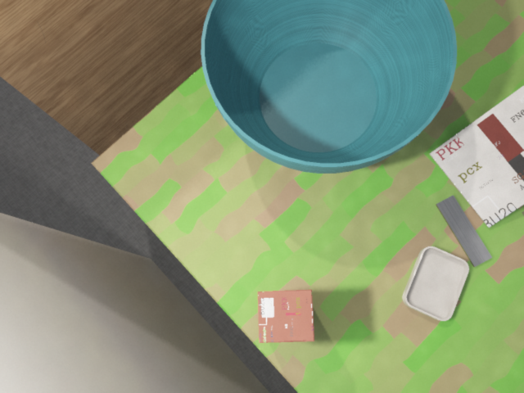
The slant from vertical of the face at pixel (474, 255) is 89°.
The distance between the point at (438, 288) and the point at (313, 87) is 281 mm.
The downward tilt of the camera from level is 78°.
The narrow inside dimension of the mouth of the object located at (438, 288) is 51 mm.
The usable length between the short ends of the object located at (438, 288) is 70 mm.
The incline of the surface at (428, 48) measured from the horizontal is 76°.
